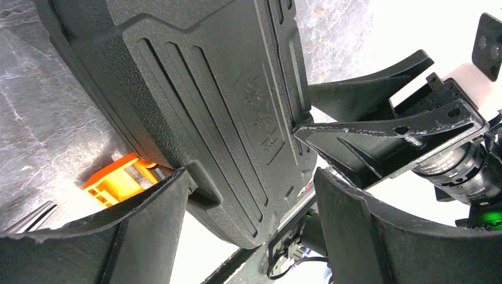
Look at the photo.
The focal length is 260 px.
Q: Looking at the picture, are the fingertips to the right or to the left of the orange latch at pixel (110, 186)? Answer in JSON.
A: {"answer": "right"}
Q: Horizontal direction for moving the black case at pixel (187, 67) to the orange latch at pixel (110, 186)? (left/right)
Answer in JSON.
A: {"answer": "left"}
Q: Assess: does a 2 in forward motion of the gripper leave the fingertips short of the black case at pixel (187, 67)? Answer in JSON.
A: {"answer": false}
